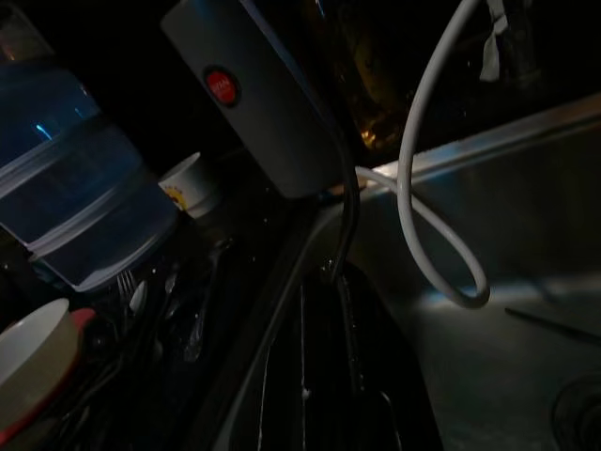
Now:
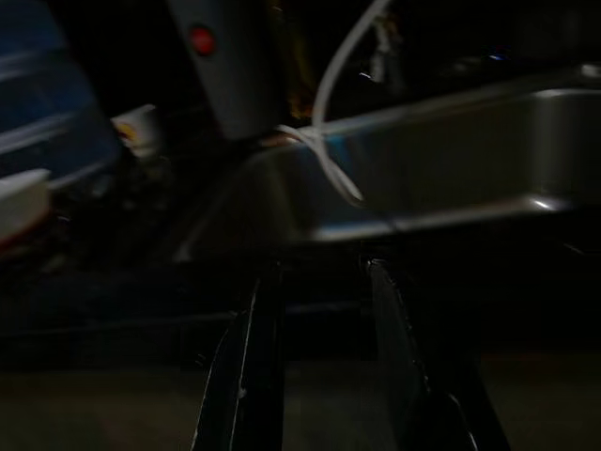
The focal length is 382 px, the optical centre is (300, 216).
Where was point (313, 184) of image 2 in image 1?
hidden
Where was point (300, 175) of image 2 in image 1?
[389, 232]
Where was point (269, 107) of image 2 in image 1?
[331, 148]
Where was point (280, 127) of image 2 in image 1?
[353, 169]
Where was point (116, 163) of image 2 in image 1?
[173, 230]
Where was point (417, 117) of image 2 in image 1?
[574, 128]
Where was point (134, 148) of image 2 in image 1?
[187, 211]
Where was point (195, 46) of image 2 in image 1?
[216, 95]
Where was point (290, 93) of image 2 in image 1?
[359, 119]
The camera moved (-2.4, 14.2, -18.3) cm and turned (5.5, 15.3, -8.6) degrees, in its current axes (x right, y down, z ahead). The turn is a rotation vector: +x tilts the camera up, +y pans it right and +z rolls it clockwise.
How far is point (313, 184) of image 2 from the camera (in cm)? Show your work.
Match in image 1: hidden, so can't triangulate
Depth by eye: about 66.1 cm
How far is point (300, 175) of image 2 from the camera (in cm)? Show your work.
Match in image 1: (389, 232)
Lens distortion: small
With the camera's turn undone = (389, 232) rotated by (-5.5, -15.3, 8.6) degrees = (280, 274)
Parallax in y = 274 - 175 = 99 px
Pixels from centre = 274 - 216 = 58 px
Depth = (focal length * move down - pixels from centre * move ahead) / parallax = (382 * 14.2 - 58 * (-18.3)) / 99 = (5424.4 - (-1061.4)) / 99 = 6485.8 / 99 = 65.5 cm
